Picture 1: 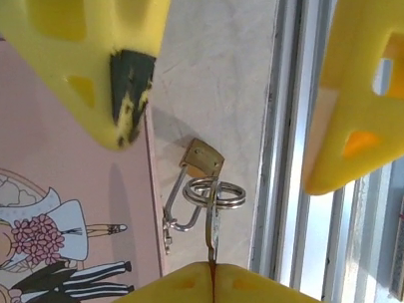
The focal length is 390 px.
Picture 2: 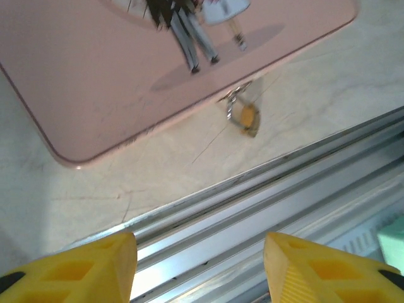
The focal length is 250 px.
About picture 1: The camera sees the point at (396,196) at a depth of 33.3 cm.
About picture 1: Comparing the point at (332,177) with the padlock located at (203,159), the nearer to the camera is the point at (332,177).
